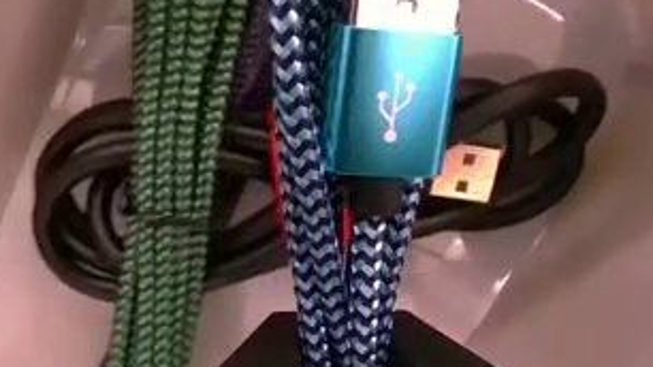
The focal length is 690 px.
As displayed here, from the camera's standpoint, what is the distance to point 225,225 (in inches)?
5.81

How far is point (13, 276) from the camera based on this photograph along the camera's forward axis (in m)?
0.177

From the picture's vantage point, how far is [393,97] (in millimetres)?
87

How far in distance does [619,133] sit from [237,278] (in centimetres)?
9.2

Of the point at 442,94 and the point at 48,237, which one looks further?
the point at 48,237

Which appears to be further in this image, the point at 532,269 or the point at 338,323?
the point at 532,269

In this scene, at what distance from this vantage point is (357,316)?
0.092 meters

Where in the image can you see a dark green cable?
(178, 105)

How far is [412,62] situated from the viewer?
0.086 meters

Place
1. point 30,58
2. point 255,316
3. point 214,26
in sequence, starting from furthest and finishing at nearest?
point 255,316 > point 30,58 > point 214,26

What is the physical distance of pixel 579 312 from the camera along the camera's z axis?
0.487 feet

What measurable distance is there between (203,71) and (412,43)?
0.057 meters

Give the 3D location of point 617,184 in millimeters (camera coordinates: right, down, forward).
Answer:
(63, 0, 155)

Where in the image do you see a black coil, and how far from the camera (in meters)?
(90, 190), 0.145 meters

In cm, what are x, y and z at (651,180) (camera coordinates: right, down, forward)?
(6.6, 0.0, 14.6)

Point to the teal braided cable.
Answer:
[368, 316]

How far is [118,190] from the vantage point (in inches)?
5.75

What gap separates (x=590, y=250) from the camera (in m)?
0.155

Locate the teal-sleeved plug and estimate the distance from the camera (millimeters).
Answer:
(393, 92), 87 millimeters

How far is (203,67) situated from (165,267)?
39 mm
